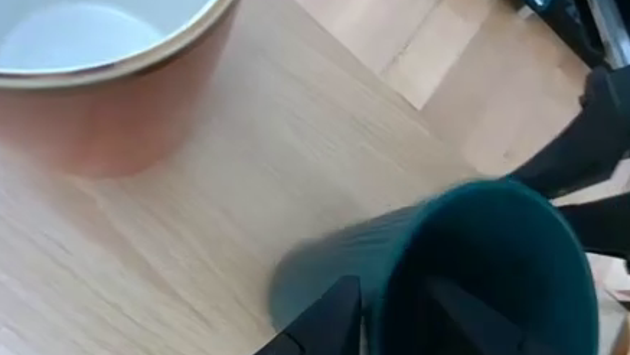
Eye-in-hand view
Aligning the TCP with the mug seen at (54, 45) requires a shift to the left.
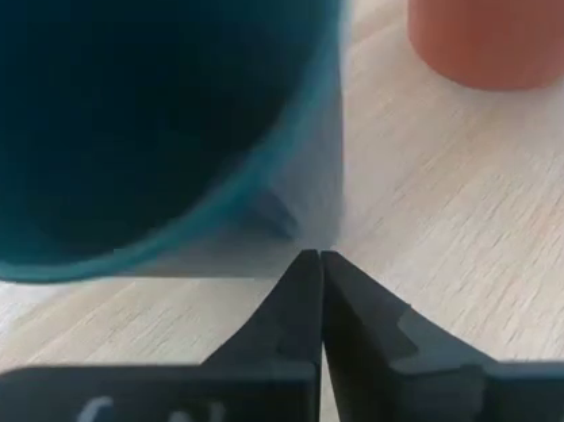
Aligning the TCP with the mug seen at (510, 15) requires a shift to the right.
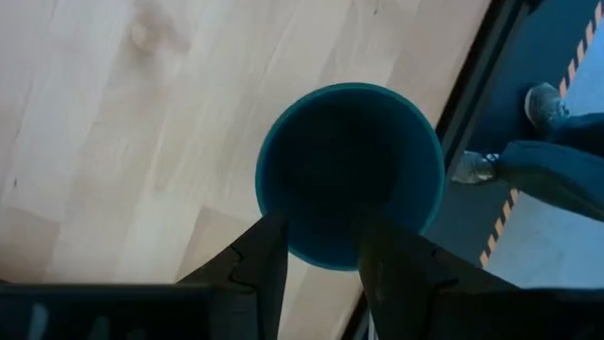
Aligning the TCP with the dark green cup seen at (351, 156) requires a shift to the right.
